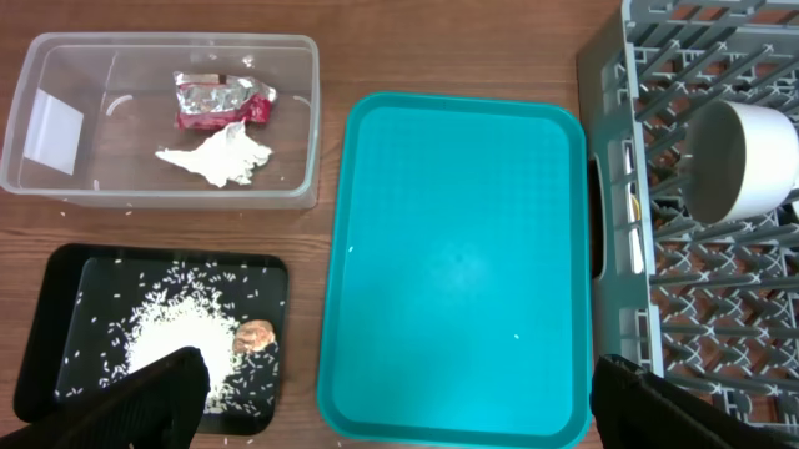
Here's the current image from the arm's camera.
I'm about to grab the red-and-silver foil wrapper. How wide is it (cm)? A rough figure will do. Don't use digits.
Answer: Six centimetres.
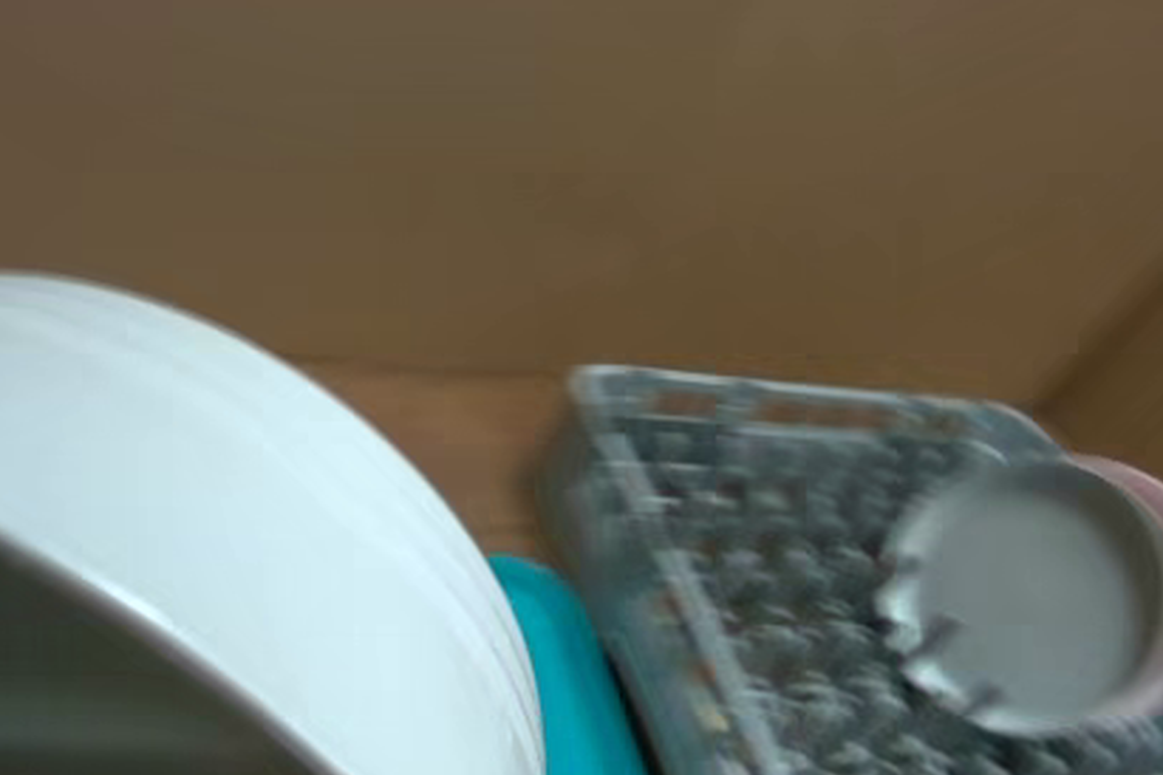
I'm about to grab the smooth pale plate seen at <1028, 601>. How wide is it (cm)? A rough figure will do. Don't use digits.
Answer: Eighteen centimetres.
